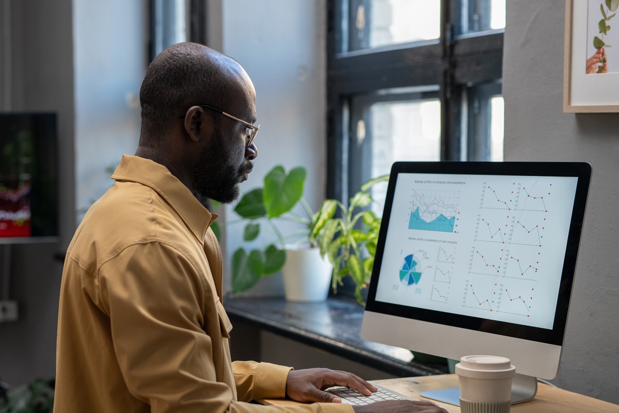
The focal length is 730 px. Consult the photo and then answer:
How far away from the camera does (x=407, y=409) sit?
1104 mm

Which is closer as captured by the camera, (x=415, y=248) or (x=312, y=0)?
(x=415, y=248)

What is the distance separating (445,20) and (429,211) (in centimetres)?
102

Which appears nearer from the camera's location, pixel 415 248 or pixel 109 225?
pixel 109 225

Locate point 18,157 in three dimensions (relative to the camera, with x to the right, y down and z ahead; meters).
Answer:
(-1.36, -0.23, 3.42)

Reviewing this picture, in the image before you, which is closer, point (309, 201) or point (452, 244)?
point (452, 244)

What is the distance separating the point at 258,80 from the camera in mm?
2754

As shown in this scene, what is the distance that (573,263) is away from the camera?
3.87 ft

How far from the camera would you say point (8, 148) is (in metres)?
3.41

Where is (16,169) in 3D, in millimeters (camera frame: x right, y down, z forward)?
(-1369, -172, 3422)

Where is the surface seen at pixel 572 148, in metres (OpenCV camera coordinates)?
(0.53, -0.12, 1.48)

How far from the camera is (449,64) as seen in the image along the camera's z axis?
2.21 m

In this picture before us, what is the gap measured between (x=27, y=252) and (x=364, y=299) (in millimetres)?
2398

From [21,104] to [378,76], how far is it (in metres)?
2.41

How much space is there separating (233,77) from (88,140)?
8.09 ft

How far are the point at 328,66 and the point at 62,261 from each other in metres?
1.71

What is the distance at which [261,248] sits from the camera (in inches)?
109

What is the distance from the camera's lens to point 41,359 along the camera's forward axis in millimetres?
3861

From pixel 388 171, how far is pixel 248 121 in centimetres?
137

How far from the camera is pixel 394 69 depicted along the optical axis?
2420 millimetres

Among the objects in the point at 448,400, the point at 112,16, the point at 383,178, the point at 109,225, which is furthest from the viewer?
the point at 112,16

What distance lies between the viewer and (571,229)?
120cm

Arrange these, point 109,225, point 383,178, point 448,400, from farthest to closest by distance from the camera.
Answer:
point 383,178 → point 448,400 → point 109,225
